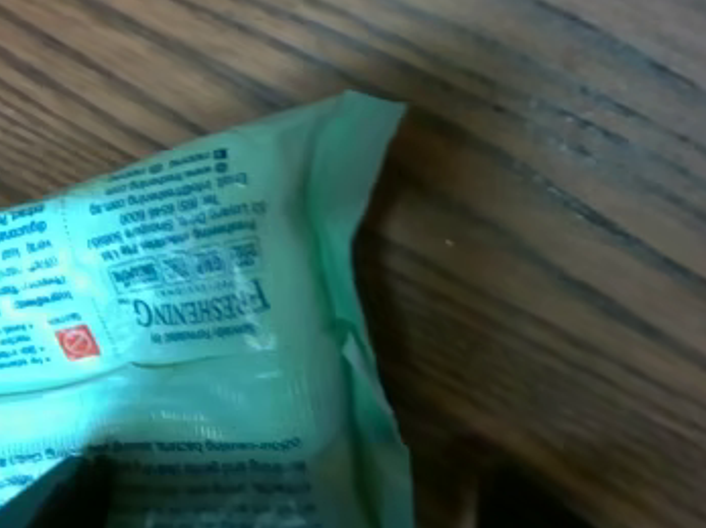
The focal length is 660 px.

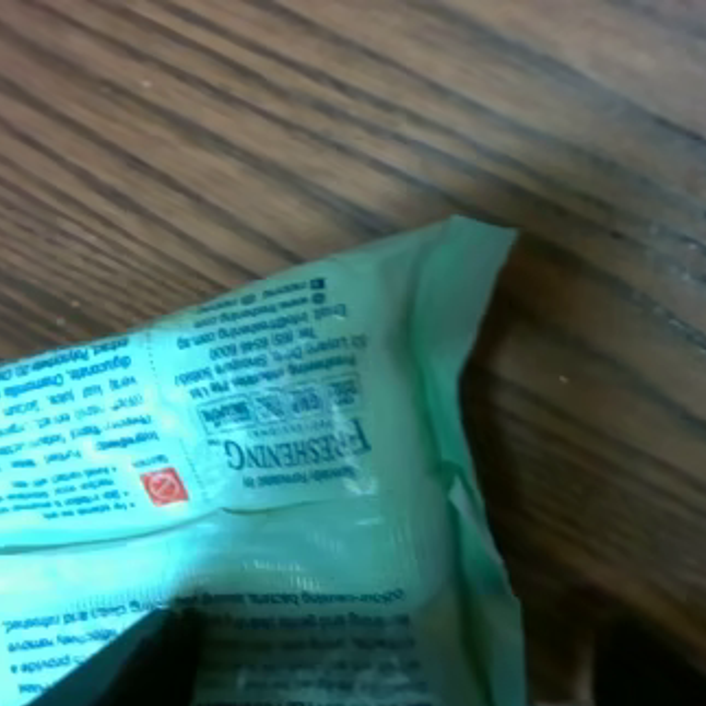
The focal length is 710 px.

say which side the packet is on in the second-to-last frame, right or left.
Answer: left
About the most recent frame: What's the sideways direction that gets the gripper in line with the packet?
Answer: left
